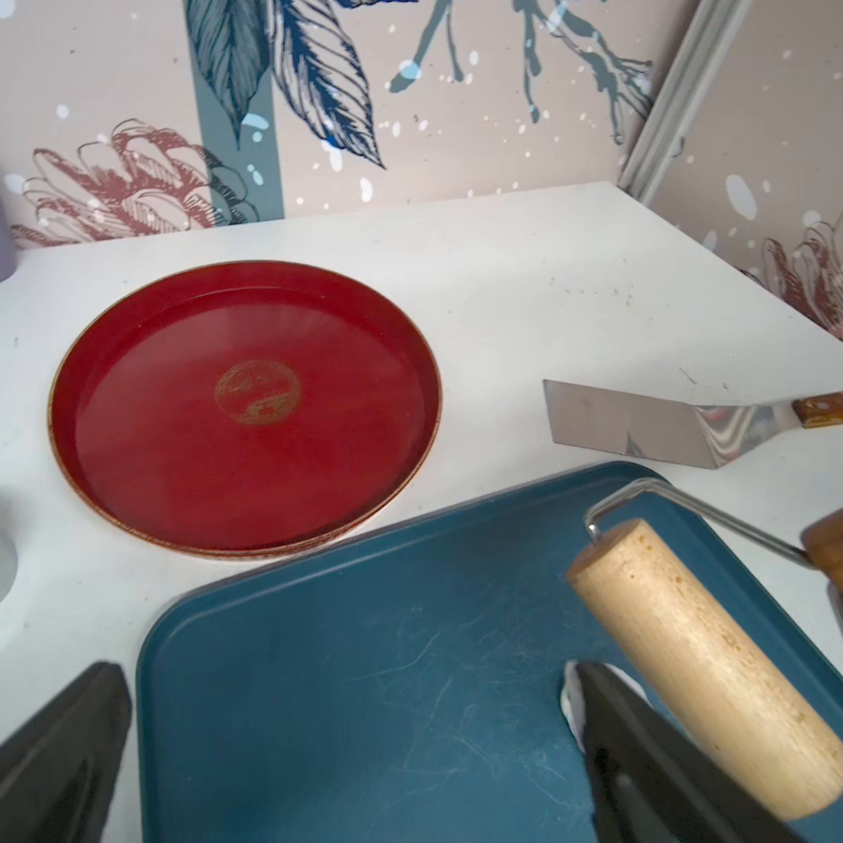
Of the wooden roller at x=702, y=663 and the metal spatula at x=636, y=423, the fingertips are closer to the wooden roller.
